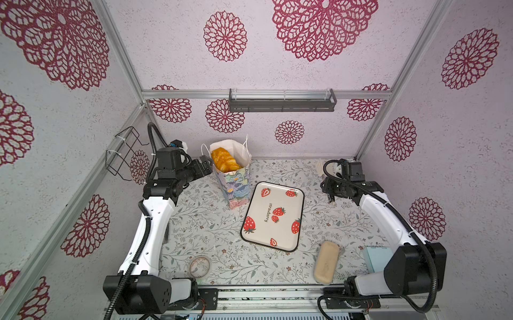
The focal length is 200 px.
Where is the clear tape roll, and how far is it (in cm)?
(200, 265), 84.3 cm
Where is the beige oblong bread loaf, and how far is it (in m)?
(327, 255), 0.838 m
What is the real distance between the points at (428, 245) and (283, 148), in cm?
89.9
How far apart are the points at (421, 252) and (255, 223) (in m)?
0.651
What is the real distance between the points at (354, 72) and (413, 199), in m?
0.614
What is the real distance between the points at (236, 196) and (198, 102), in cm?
50.6
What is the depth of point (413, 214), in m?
0.864
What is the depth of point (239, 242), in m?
0.907
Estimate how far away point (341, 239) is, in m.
0.916
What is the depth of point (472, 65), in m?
0.621
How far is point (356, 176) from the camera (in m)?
0.653
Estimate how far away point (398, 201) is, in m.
0.947
